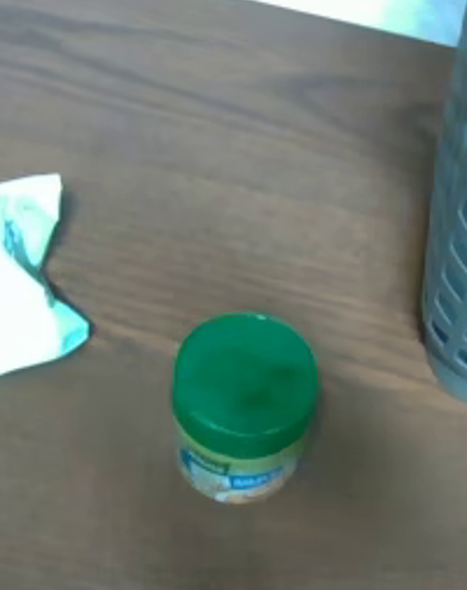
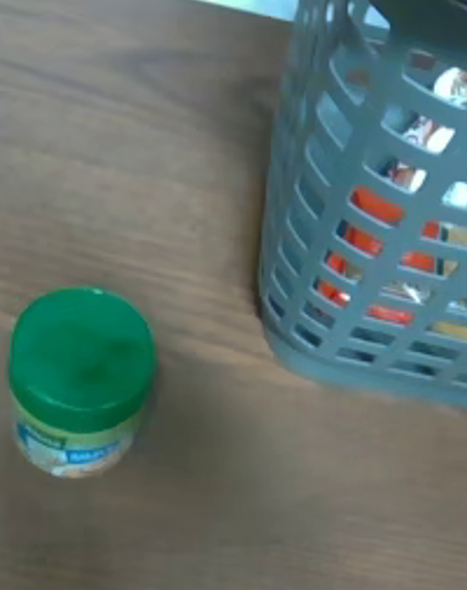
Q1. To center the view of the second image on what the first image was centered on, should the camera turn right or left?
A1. left

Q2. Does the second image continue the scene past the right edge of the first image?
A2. yes

